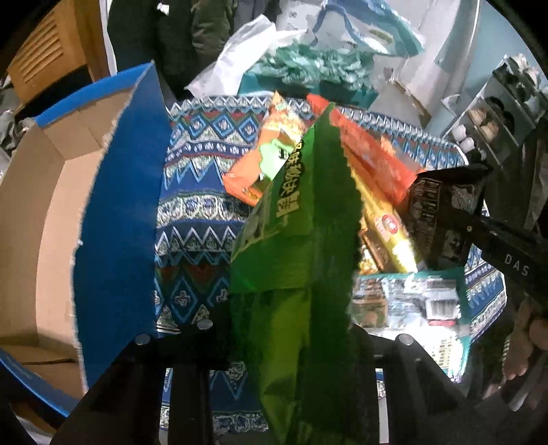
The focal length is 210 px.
Who is nearer to the camera, the spot at 249,63 or the spot at 370,346? Reply in plain English.
=> Closer: the spot at 370,346
Please report the distance between the lens and the spot at 148,185. Roughly is fine. Reply in plain English.
=> 171 millimetres from the camera.
Does the spot at 109,159 or the spot at 264,71 sit farther from the camera? Reply in plain English.
=> The spot at 264,71 is the farther one.
Is the spot at 174,88 or the spot at 204,288 the nearer one? Reply in plain English.
=> The spot at 204,288 sits closer.
Checking: how far is the spot at 264,71 from the spot at 174,88? Roughly is fine. Reply in plain English.
=> Estimated: 446 millimetres.
